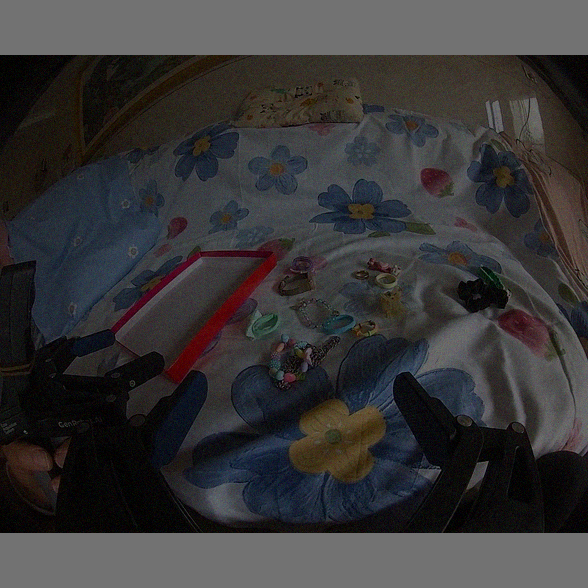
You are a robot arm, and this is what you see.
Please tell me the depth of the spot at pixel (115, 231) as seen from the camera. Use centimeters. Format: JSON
{"estimate_cm": 63.9}

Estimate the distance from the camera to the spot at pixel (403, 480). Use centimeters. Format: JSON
{"estimate_cm": 12.4}

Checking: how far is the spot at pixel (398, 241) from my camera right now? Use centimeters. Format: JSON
{"estimate_cm": 43.7}

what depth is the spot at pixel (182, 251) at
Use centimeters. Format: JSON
{"estimate_cm": 65.4}

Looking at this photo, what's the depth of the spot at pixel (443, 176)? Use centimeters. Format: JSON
{"estimate_cm": 51.2}

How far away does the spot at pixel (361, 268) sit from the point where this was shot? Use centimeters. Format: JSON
{"estimate_cm": 39.0}

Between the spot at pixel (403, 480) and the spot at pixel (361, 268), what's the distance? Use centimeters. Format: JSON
{"estimate_cm": 33.7}

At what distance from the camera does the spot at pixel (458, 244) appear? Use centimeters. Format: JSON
{"estimate_cm": 40.1}

